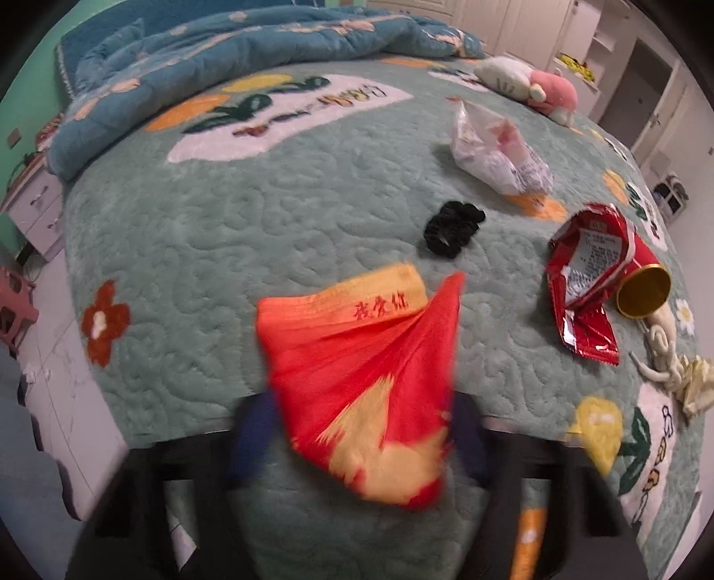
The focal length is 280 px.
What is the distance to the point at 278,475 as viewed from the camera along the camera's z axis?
106 mm

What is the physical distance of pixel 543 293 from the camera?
16.1 cm

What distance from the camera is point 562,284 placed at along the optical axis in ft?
0.426

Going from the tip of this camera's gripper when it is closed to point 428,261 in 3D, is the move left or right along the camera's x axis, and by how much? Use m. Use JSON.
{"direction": "right", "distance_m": 0.044}

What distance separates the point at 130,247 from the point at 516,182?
0.310 meters

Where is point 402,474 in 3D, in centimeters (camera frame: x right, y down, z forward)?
(1.6, 5.6, 7.9)

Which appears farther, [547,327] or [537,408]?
[547,327]

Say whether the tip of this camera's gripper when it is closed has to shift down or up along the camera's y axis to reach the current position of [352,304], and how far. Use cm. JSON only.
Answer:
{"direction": "up", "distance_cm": 3.6}

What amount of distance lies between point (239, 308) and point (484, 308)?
0.453ft

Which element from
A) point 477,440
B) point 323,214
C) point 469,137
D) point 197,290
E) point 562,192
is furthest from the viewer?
point 562,192

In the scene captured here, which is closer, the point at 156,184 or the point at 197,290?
the point at 197,290

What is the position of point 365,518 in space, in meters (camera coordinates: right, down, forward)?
(0.005, 0.098, 0.100)

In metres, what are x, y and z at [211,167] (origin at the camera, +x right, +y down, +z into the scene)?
(-0.126, -0.122, 0.194)

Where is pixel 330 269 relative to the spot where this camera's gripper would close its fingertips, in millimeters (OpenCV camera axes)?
(-13, -55, 20)

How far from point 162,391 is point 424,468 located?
135mm

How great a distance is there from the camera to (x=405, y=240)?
166 mm

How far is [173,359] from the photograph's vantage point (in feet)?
0.403

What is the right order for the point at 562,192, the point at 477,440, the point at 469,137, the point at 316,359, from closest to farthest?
the point at 477,440 < the point at 316,359 < the point at 469,137 < the point at 562,192

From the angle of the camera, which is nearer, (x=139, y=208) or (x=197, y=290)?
(x=197, y=290)

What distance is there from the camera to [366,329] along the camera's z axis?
11.6 cm

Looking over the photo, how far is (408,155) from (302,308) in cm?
17.9

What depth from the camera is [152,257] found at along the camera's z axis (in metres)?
0.147

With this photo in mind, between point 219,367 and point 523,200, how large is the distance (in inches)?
11.09

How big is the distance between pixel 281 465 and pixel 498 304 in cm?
14.8

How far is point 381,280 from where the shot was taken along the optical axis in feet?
0.429

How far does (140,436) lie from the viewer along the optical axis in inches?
4.43

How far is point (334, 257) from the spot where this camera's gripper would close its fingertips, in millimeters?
68
